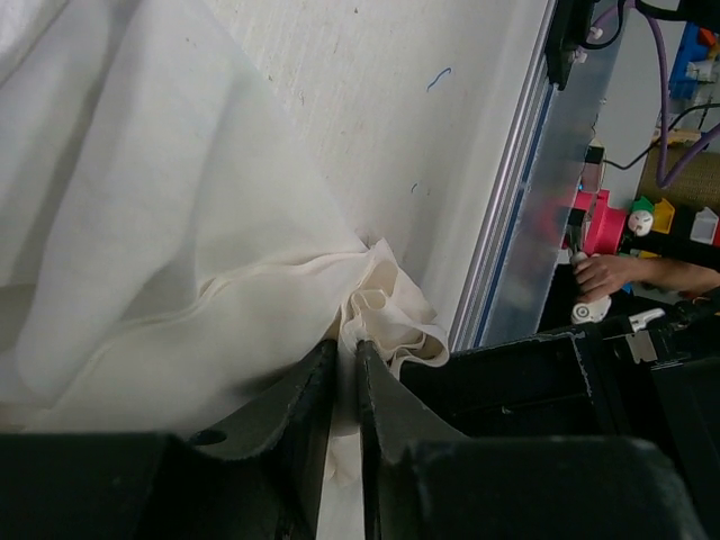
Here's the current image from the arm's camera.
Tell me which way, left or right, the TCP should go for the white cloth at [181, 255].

left

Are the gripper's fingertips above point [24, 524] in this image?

yes

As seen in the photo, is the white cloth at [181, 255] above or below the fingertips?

above

